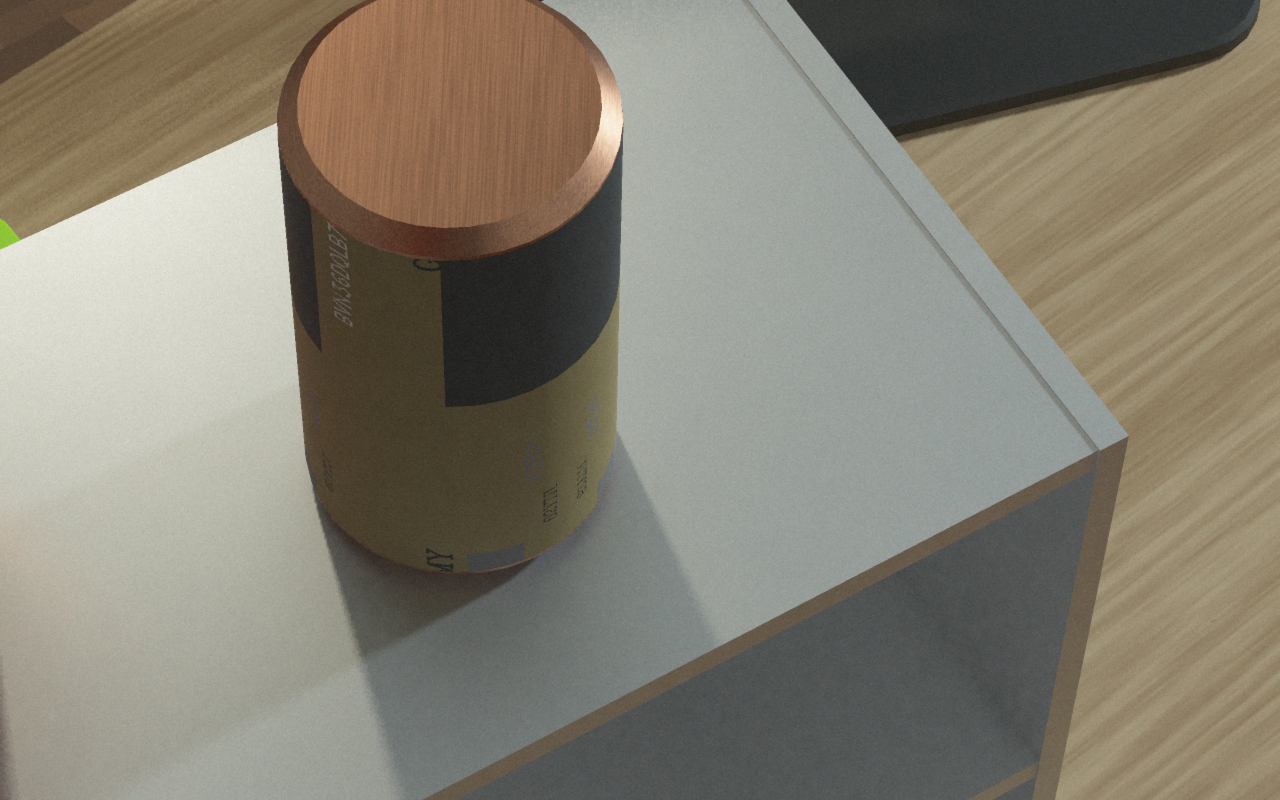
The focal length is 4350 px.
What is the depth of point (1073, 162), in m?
1.327
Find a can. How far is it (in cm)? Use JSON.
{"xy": [454, 275], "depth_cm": 81.6}
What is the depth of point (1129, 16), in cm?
134.6
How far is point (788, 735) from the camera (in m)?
1.049
